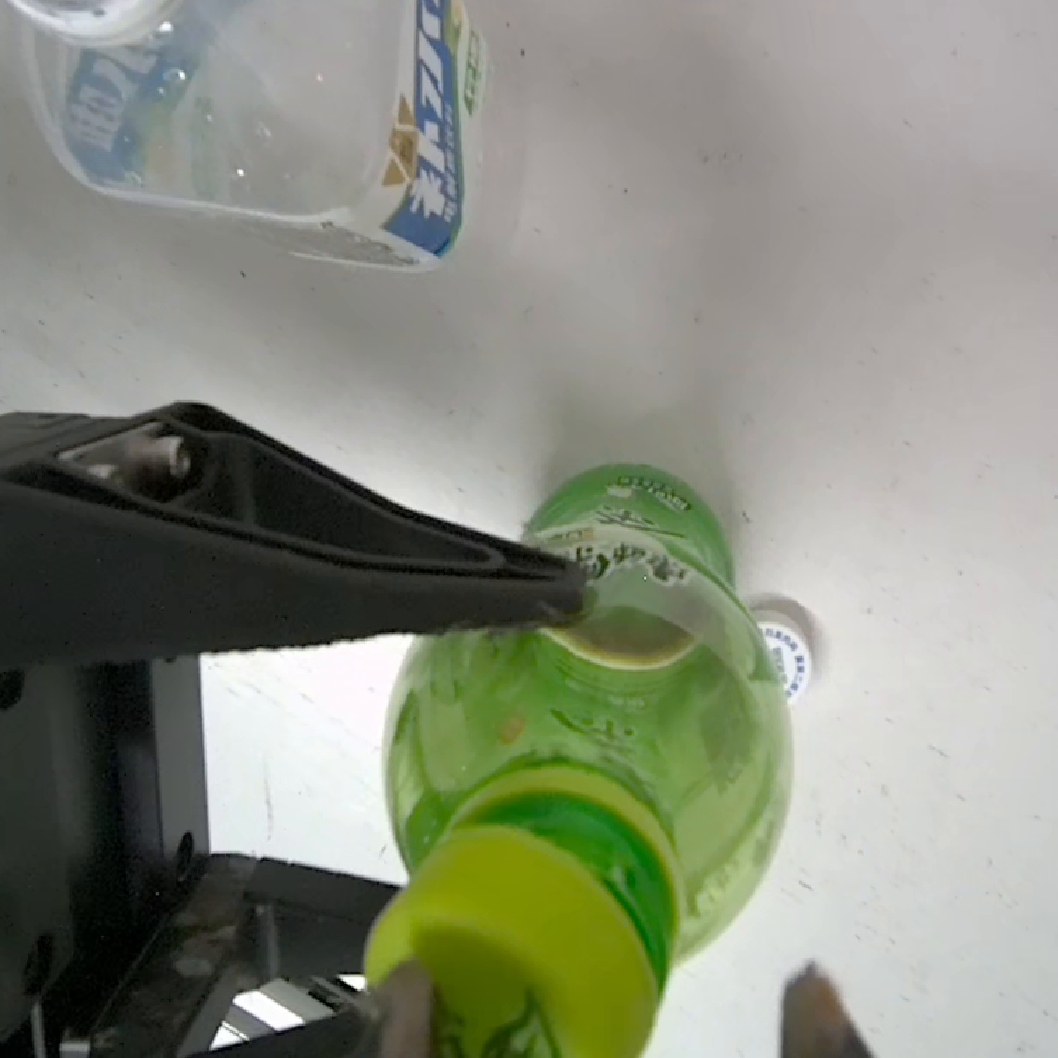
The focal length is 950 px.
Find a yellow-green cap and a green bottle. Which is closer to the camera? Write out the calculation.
Yellow-green cap: at (529, 950), depth ≈ 9.4 cm
Green bottle: at (538, 734), depth ≈ 13.6 cm
Comparison: 9.4 < 13.6
Closer to the camera: yellow-green cap
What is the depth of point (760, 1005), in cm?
33.1
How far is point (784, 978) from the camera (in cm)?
32.9
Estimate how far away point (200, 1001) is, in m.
0.153
